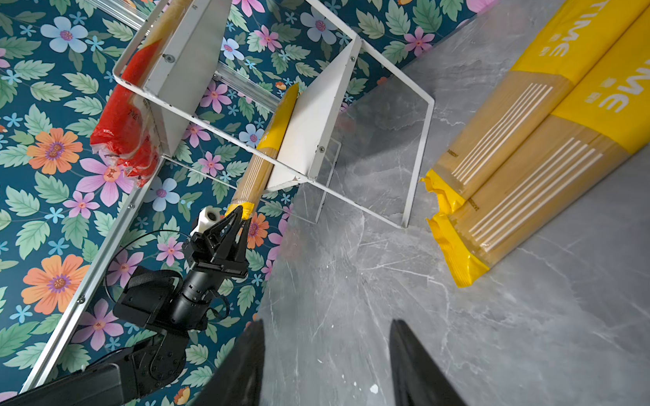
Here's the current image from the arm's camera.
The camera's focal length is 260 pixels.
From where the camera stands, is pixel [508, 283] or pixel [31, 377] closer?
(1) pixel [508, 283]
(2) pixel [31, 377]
1

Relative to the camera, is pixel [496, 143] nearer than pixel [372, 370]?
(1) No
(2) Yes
2

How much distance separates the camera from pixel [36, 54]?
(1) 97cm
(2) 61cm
2

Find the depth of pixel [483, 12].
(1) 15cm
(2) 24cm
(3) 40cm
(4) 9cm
3

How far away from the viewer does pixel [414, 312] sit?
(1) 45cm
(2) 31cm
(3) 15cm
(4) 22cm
2

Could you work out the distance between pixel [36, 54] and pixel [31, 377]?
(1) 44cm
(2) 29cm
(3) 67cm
3

